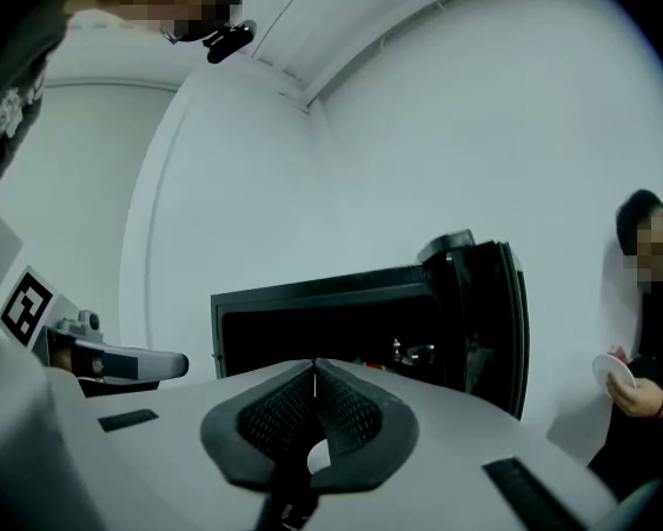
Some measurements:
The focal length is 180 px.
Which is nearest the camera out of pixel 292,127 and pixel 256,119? Pretty sure it's pixel 256,119.
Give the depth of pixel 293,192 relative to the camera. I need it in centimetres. About 95.3 cm.
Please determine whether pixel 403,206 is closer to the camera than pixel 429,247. No.
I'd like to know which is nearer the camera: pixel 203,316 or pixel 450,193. It looks like pixel 203,316 is nearer.
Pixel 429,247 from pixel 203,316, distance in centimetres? 70.5 cm or so.
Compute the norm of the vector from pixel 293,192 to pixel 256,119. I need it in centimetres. ~54.8 cm
